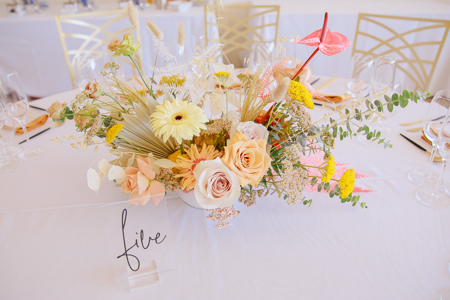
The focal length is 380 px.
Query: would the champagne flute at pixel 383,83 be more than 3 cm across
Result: Yes.
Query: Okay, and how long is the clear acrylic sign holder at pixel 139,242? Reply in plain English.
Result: It's 16.1 cm long.
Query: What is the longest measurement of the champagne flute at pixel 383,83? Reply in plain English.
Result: About 21.7 cm, I think.
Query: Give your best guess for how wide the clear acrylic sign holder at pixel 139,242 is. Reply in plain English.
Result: About 11.4 cm across.
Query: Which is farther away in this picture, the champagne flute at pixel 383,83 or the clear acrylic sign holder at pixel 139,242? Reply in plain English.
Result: The champagne flute is the more distant one.
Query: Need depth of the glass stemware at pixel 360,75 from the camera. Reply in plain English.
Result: I'd estimate 112.0 cm.
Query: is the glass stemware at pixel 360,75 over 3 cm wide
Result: Yes.
